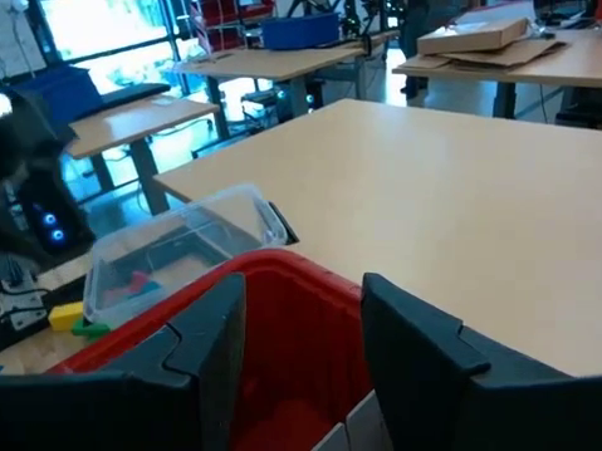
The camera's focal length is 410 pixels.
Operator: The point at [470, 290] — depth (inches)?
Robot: about 21.7 inches
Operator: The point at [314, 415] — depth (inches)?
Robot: about 16.4 inches
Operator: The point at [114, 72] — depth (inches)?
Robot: about 164.4 inches
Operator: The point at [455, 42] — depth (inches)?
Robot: about 60.9 inches
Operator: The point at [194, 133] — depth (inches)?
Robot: about 141.6 inches
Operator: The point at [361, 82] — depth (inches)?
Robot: about 121.7 inches
